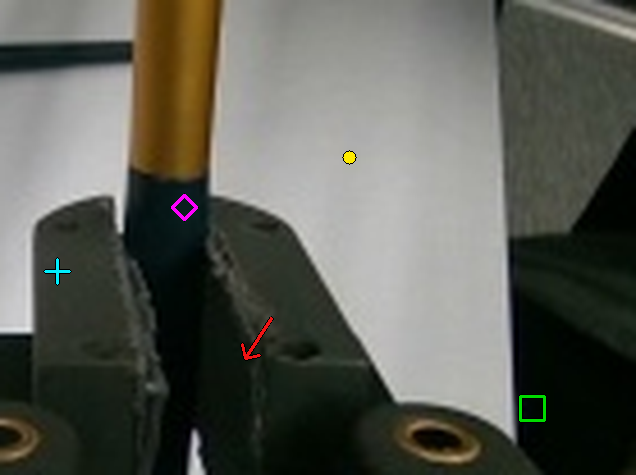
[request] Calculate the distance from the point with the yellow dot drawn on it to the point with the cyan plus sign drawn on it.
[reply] Around 197 mm.
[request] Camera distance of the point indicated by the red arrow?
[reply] Roughly 83 mm from the viewpoint.
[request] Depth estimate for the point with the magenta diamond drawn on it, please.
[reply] 96 mm.
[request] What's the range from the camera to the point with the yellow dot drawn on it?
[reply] 282 mm, roughly.
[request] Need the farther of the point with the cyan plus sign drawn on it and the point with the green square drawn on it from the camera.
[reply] The point with the green square drawn on it is the more distant one.
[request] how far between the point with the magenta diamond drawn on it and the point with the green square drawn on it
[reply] I get 297 mm.
